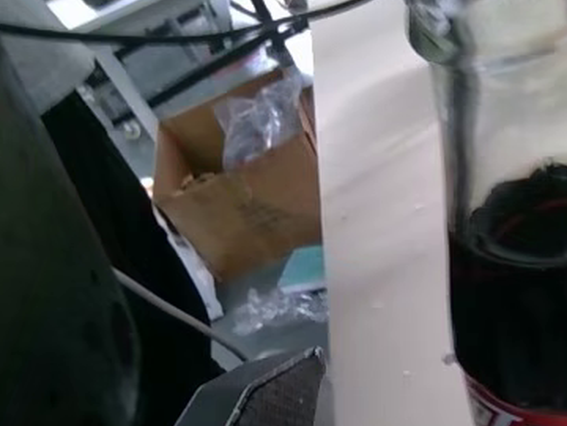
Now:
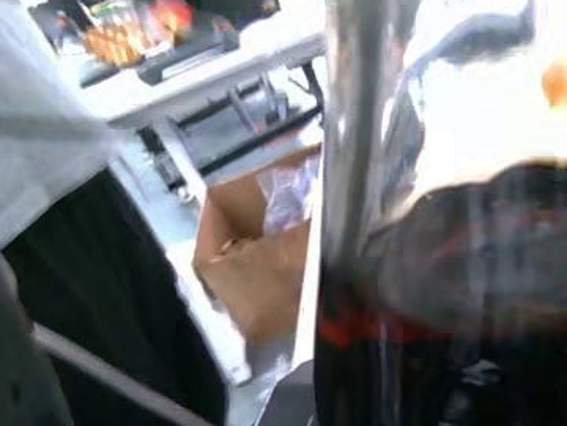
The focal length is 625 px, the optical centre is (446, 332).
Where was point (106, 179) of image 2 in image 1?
[76, 103]
